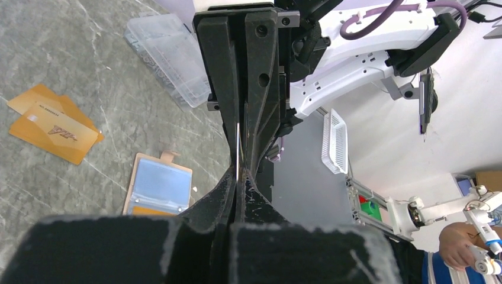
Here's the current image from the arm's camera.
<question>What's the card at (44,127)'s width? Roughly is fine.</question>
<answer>6 centimeters.</answer>
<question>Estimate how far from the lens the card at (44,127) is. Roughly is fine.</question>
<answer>34 centimeters.</answer>
